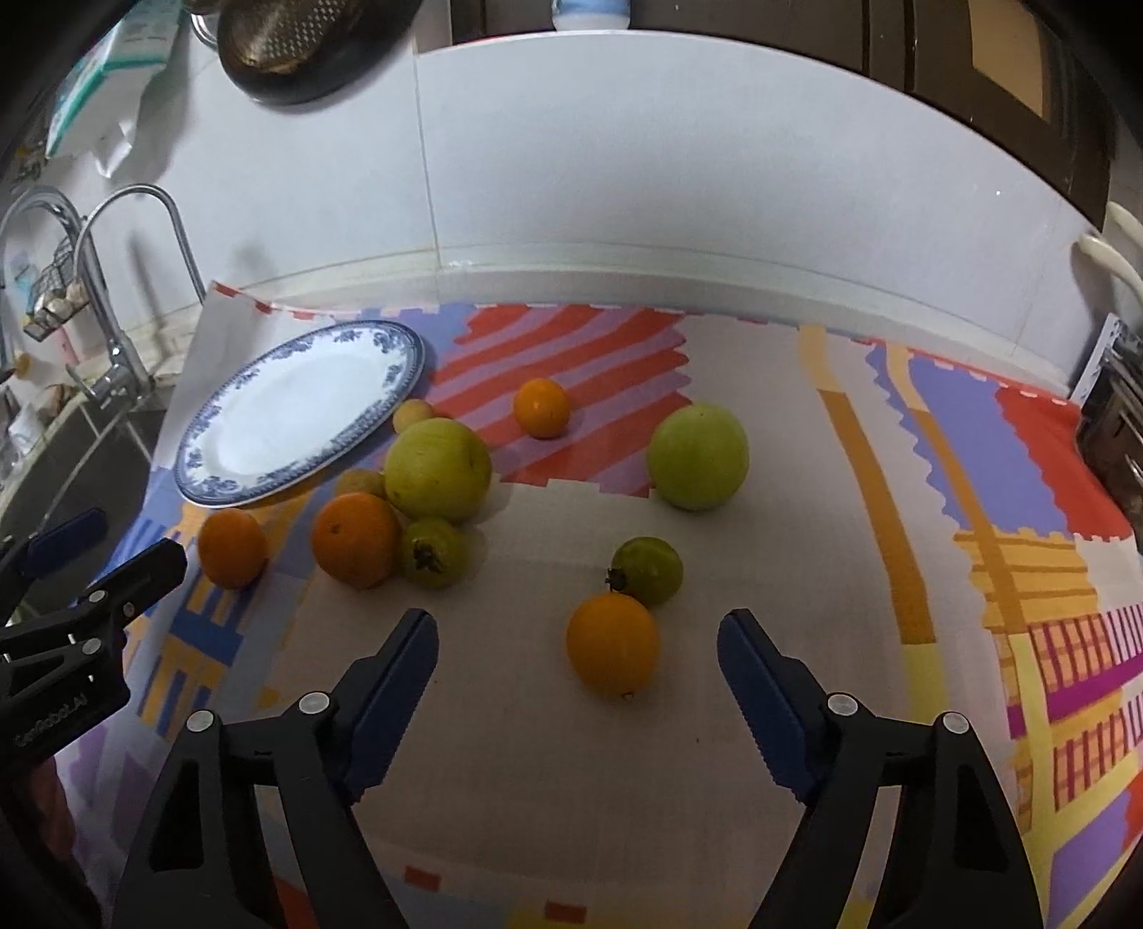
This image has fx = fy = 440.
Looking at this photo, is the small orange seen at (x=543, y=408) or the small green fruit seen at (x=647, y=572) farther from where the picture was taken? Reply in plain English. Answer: Comparing the small green fruit seen at (x=647, y=572) and the small orange seen at (x=543, y=408), the more distant object is the small orange.
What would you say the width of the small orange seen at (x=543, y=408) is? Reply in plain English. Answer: Edge to edge, the small orange seen at (x=543, y=408) spans 3.4 cm.
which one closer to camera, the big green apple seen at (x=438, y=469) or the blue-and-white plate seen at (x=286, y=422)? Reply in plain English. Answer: The big green apple seen at (x=438, y=469) and the blue-and-white plate seen at (x=286, y=422) differ in depth, and the closer of them is the big green apple.
